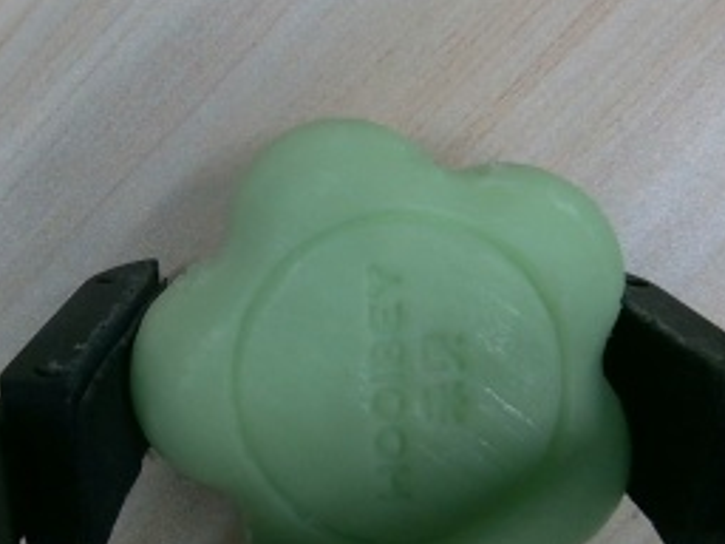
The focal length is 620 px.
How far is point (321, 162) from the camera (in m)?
0.067
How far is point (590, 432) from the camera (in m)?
0.068
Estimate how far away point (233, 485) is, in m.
0.067
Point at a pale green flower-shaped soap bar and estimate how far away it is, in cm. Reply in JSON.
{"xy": [372, 389], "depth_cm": 6.4}
